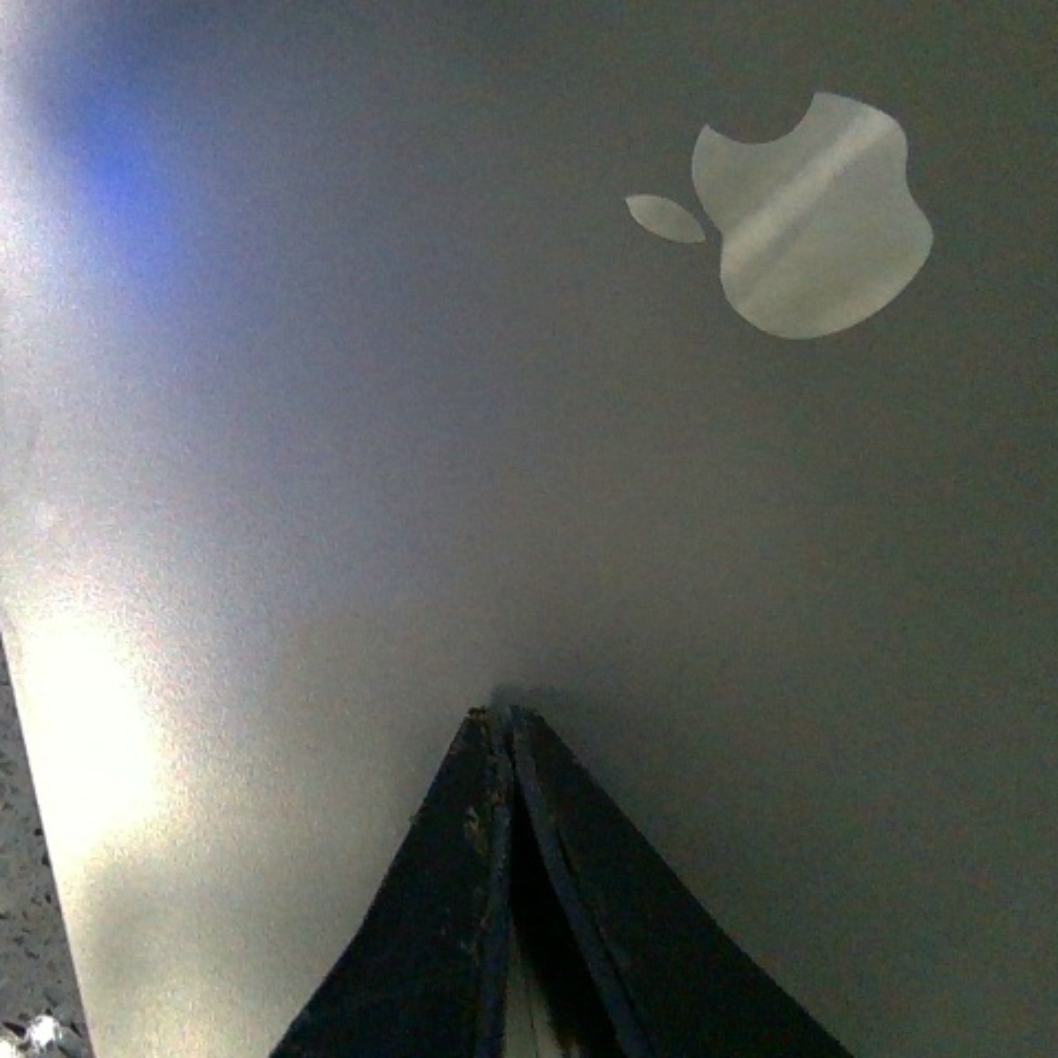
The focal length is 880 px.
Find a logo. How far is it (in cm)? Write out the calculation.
Pixel: (803, 210)
Opposite edges: (791, 131), (846, 326)
Size in the image = sqrt((846 - 791)^2 + (326 - 131)^2) = 203 px
Physical size: about 2.6 cm
Depth = focal length * physical size / size in the image = 880 * 2.6 / 203 = 11.3 cm
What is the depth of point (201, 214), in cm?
10.8
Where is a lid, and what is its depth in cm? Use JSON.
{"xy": [364, 441], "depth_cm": 10.6}
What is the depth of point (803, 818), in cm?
10.1
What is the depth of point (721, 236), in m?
0.11
